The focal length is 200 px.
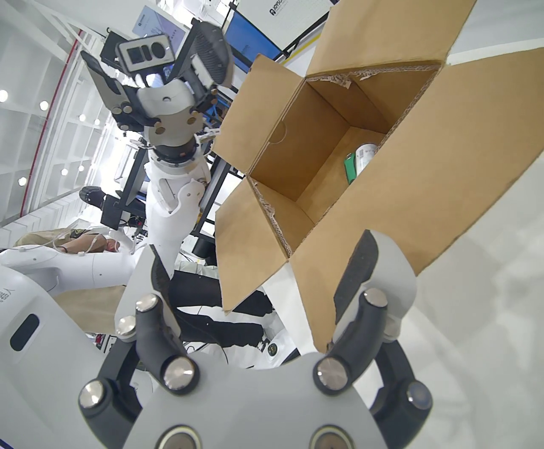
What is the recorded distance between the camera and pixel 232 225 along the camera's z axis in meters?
0.398

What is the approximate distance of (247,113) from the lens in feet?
1.513

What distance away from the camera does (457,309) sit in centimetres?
22.7

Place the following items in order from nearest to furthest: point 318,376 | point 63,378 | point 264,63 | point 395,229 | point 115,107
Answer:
1. point 318,376
2. point 395,229
3. point 115,107
4. point 63,378
5. point 264,63

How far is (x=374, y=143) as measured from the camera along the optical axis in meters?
0.407

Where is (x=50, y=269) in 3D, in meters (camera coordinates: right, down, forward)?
(-0.511, 0.100, 0.450)

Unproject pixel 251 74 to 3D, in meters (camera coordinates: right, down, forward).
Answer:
(-0.041, -0.335, 0.442)

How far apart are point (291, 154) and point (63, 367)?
57.4cm

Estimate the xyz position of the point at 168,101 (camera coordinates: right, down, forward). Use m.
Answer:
(-0.120, -0.147, 0.235)

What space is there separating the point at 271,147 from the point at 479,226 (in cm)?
37.9

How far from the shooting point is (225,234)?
0.404 metres

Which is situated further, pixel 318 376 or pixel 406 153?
pixel 406 153

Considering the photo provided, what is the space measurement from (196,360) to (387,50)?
31.6 centimetres

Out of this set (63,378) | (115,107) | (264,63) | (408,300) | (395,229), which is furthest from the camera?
(264,63)

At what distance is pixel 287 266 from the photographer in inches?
20.24

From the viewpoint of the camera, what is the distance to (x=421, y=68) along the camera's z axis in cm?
18.2

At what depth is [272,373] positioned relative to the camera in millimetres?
61

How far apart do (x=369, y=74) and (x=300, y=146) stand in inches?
9.31

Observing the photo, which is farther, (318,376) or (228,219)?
(228,219)

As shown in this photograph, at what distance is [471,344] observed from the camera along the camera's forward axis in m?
0.207

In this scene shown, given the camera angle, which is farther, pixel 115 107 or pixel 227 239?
pixel 227 239

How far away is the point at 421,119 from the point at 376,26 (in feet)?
0.566

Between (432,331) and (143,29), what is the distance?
3.908 metres
